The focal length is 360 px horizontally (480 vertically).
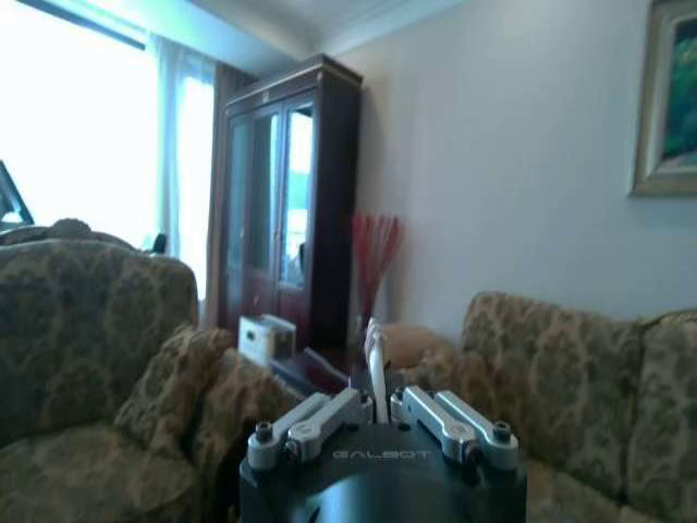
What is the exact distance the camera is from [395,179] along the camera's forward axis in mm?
2664

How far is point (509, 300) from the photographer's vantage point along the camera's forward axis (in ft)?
5.84

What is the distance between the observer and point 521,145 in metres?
2.03

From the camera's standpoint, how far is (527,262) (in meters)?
1.98

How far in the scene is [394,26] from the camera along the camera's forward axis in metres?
2.71

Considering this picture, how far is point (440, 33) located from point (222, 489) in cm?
239.3

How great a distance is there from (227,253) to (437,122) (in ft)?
8.03

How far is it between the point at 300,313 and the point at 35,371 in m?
1.63

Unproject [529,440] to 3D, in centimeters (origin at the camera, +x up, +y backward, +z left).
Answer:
(-57.7, -156.3, -79.3)

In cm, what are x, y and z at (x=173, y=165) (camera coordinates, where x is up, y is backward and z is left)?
(78.0, -359.4, 180.6)

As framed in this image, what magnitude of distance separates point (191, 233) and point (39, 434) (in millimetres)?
2619

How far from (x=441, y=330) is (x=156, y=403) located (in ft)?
5.47

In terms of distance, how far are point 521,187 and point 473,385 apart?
0.98 m

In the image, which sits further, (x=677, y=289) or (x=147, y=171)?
(x=147, y=171)

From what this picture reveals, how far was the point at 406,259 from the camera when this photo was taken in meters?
2.57

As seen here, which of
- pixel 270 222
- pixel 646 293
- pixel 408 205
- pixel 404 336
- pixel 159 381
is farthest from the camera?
pixel 270 222

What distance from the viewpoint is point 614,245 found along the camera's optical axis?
1.70m

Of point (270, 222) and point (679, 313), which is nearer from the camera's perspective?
point (679, 313)

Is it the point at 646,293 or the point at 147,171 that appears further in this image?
the point at 147,171

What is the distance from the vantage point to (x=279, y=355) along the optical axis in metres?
2.42

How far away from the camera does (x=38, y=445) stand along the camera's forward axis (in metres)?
1.24

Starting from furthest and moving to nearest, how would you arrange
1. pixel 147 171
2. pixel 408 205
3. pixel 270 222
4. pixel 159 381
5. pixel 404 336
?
pixel 147 171 → pixel 270 222 → pixel 408 205 → pixel 404 336 → pixel 159 381

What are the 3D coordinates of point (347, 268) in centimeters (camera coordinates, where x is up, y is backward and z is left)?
(-0.7, -292.9, 2.8)
